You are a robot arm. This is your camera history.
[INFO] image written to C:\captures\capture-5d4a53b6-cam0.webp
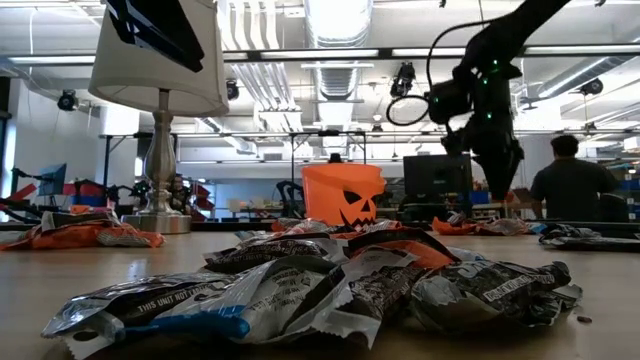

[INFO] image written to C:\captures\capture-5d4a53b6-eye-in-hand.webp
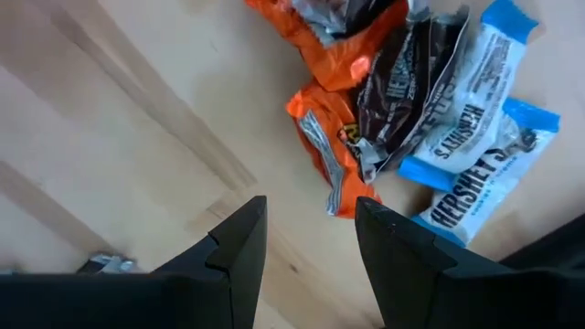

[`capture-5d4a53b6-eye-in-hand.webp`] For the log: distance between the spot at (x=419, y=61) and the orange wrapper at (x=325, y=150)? about 5.6 centimetres
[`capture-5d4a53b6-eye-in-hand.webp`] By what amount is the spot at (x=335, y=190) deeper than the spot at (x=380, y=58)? about 2.1 centimetres
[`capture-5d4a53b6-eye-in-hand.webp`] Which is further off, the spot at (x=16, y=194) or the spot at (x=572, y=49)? the spot at (x=16, y=194)
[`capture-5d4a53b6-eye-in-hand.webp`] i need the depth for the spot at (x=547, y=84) about 15.1 centimetres
